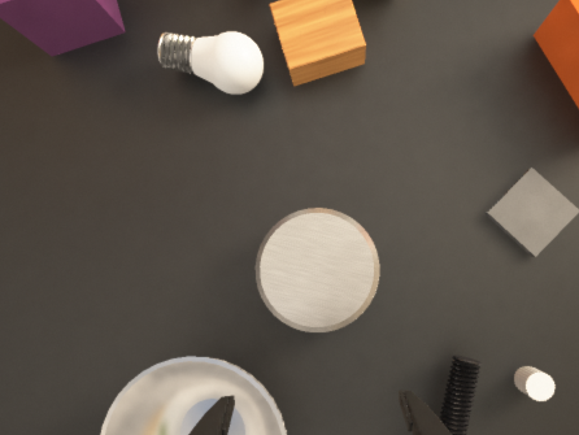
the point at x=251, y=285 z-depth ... 33.1 cm
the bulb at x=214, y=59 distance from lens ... 31.7 cm
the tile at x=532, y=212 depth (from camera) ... 30.3 cm
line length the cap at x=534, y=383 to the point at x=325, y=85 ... 26.2 cm
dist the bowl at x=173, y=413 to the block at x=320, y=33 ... 29.6 cm
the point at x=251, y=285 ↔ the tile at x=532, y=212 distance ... 21.3 cm
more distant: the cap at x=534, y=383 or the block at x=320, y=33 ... The block
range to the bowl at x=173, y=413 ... 32.1 cm
